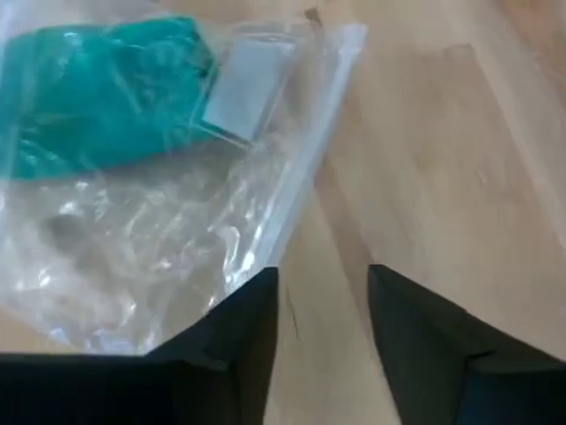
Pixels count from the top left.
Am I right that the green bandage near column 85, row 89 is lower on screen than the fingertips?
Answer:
No.
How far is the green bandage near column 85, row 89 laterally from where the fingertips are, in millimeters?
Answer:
For the green bandage near column 85, row 89: 105 mm to the left.
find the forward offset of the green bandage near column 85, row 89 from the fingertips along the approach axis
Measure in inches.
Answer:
Still 3.5 in.
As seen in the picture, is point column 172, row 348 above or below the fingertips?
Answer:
Point column 172, row 348 appears below the fingertips in the picture.
